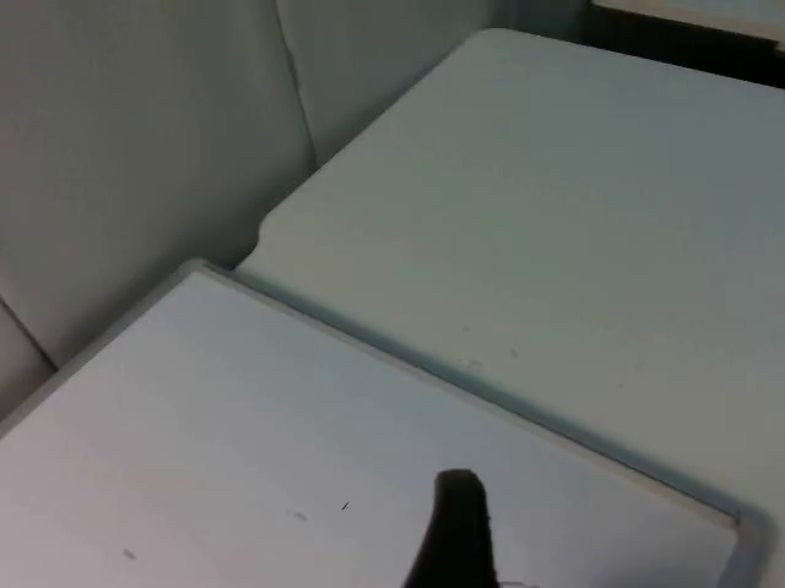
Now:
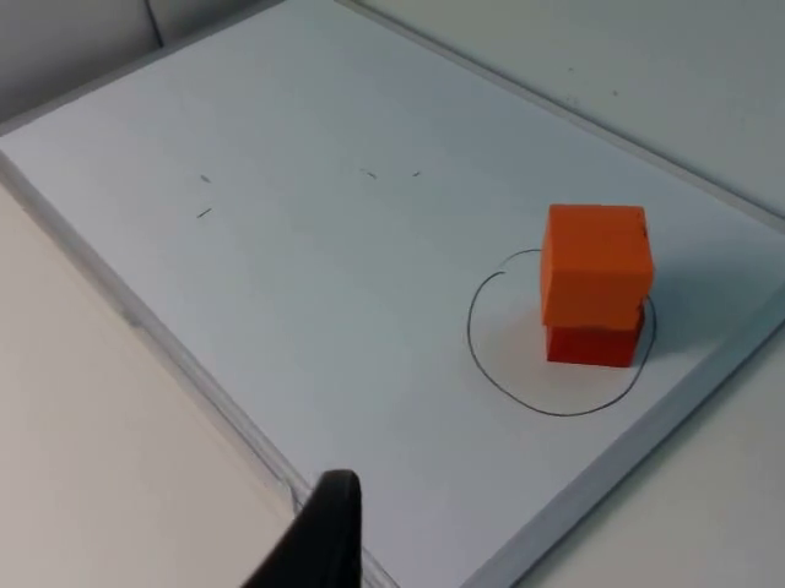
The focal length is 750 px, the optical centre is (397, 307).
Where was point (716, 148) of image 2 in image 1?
[616, 410]
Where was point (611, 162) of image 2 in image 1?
[522, 452]
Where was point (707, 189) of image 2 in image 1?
[618, 471]
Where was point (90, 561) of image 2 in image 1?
out of view
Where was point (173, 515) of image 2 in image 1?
out of view
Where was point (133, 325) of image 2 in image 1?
out of view
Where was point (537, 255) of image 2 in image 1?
out of view
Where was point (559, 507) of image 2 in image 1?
out of view
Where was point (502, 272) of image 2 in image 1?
out of view
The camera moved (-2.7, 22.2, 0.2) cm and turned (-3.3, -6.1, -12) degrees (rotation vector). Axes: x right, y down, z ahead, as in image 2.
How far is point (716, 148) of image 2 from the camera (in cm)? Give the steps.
Same point in image 1: (616, 410)
Lens distortion: small
Corrected for the turn = (616, 410) rotated by (3.3, 6.1, 12) degrees = (680, 422)
Parallax in y = 422 - 148 = 274 px
Pixels from centre = 422 - 307 = 115 px
Depth = (focal length × move down - pixels from centre × move ahead) / parallax = (750 × 22.2 - 115 × 0.2) / 274 = (16650 - 23) / 274 = 16627 / 274 = 60.7 cm
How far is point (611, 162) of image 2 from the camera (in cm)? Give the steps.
Same point in image 1: (522, 452)
Lens distortion: small
Corrected for the turn = (522, 452) rotated by (3.3, 6.1, 12) degrees = (574, 442)
Parallax in y = 442 - 162 = 280 px
Pixels from centre = 442 - 307 = 135 px
Depth = (focal length × move down - pixels from centre × move ahead) / parallax = (750 × 22.2 - 135 × 0.2) / 280 = (16650 - 27) / 280 = 16623 / 280 = 59.4 cm
